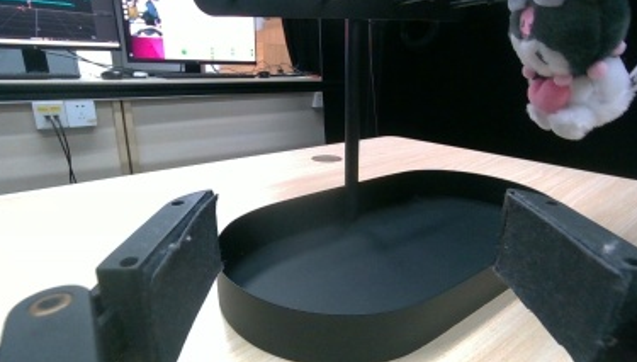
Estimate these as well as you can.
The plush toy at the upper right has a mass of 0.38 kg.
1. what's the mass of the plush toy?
0.38 kg
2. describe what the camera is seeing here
Two dark gripper fingers reach in from the bottom corners over a light wood-look table, with a rounded container and an upright pole between them. A soft toy is at the upper right. Monitors and a wall socket are in the background on the left.
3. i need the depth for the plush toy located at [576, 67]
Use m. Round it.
0.2 metres
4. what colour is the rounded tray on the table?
The tray is black.
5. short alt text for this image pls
Gripper view of a tabletop stand and tray
